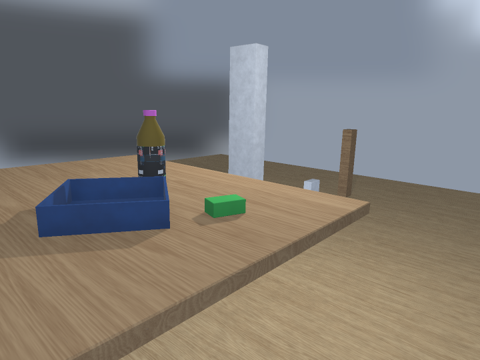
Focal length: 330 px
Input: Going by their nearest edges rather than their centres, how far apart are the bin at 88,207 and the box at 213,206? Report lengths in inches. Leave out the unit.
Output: 3
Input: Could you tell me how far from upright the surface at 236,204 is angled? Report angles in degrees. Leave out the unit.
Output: 1
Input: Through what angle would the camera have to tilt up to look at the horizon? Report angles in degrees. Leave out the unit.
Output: 12
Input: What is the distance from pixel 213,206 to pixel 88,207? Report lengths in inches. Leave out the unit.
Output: 9
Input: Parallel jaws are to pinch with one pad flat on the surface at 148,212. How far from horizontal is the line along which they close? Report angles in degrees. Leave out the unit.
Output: 0
